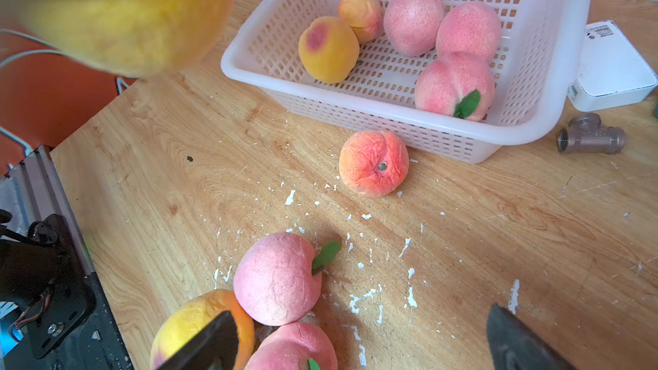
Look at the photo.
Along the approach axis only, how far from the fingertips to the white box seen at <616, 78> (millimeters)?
Around 229 millimeters forward.
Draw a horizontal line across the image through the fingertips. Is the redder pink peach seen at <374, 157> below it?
No.
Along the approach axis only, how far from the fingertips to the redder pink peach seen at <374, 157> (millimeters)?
Around 169 millimeters forward.
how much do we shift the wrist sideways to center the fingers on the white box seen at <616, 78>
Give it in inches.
10.6 inches to the right to line up with the white box seen at <616, 78>.
